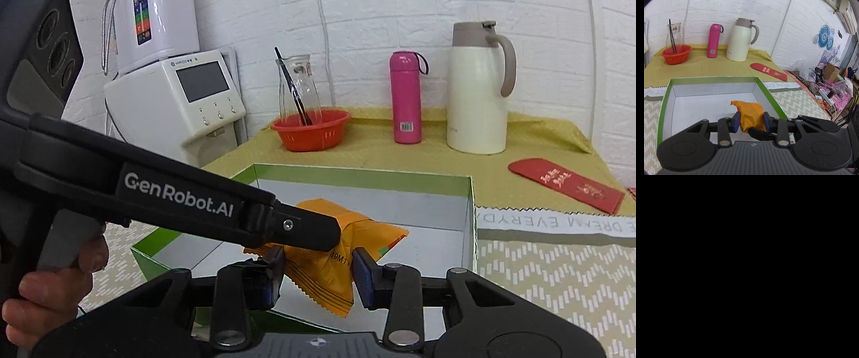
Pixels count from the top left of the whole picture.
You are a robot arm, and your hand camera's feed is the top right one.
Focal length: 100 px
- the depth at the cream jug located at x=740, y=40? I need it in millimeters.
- I'd estimate 504 mm.
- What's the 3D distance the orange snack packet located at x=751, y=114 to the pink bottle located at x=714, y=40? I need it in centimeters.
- The distance is about 50 cm.
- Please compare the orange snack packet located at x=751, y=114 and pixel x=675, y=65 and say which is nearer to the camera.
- The orange snack packet located at x=751, y=114.
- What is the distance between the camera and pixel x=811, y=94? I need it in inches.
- About 27 in from the camera.
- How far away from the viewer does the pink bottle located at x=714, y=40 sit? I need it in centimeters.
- Around 47 cm.
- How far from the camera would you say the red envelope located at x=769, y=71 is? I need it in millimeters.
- It's about 566 mm away.
